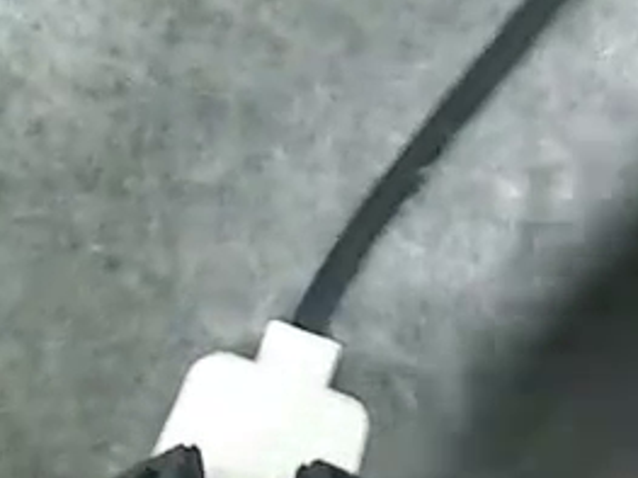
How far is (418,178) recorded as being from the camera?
17.4 cm

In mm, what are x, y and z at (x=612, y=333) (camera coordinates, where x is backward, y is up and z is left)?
(-169, -15, -46)

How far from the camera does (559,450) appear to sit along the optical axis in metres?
0.169

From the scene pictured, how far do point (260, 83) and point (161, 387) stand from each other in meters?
0.051

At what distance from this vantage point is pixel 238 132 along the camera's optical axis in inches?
6.95

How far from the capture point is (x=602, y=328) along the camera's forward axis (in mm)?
170

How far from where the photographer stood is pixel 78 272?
17.8cm

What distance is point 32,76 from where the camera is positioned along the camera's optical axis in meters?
0.180

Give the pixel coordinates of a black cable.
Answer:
[544, 3]

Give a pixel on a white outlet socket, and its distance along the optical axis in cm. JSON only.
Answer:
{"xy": [265, 416], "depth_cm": 15.2}

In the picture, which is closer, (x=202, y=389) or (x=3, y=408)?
(x=202, y=389)

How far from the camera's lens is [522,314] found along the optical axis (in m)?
0.171

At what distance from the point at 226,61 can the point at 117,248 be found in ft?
0.114

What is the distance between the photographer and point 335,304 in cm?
17.4

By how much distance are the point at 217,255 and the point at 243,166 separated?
1.5cm

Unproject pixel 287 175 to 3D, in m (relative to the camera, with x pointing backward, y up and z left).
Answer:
(-0.176, 0.010, 0.005)

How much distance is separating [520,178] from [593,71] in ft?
0.065

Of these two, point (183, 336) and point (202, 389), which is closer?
point (202, 389)

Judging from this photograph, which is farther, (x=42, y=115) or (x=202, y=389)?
(x=42, y=115)
